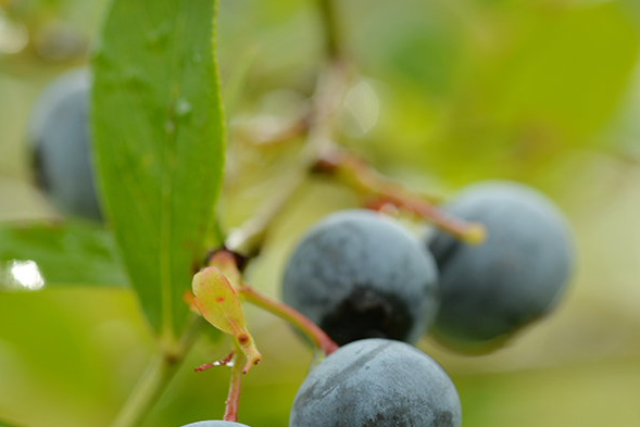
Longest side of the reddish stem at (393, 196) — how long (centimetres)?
1.4 cm
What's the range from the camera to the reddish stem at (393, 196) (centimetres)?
9.9 cm
